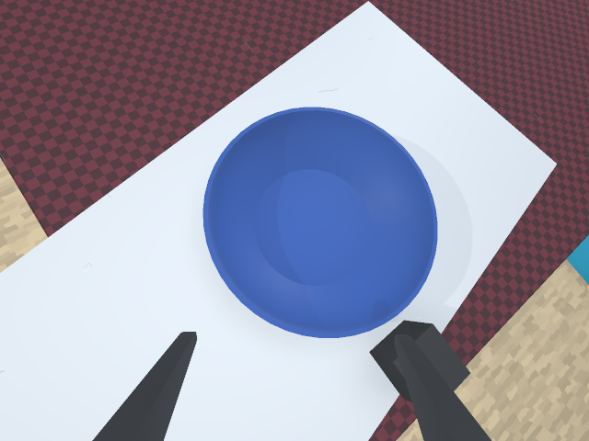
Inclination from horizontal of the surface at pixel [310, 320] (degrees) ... 57
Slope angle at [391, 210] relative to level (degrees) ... 42
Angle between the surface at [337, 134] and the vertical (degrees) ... 35
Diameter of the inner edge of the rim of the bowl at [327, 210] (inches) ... 6.1
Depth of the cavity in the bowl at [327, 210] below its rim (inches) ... 1.5
